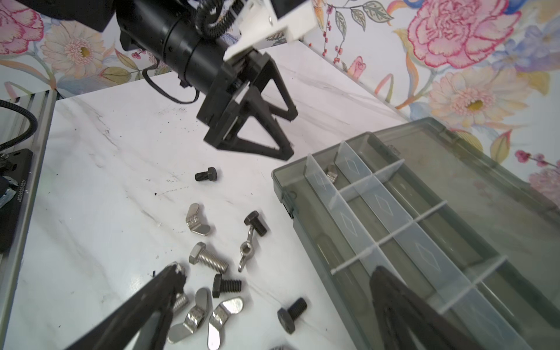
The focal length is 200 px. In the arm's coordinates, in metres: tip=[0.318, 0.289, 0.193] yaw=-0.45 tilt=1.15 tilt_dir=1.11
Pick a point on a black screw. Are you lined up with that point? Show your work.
Black screw: at (288, 316)
Where the gripper would land if it went straight down: (267, 311)
Offset right in the image ≈ 0.024 m
Offset up in the image ≈ -0.006 m
Image right, in the arm's axes = (cos(yaw), sin(yaw)) = (cos(-0.45), sin(-0.45)) = (0.900, -0.435)
Image up, in the arm's axes = (-sin(yaw), cos(yaw)) = (0.435, 0.900)
Move = offset right × image right + offset up × image up = 0.024 × (0.900, -0.435) + (-0.006) × (0.435, 0.900) = (0.019, -0.016) m
Target = tip + move = (0.318, 0.289) + (0.019, -0.016) = (0.337, 0.273) m
Distance to move = √(0.019² + (-0.016)²) = 0.025 m
Lined up (within 0.02 m)? 0.025 ≥ 0.02, so no
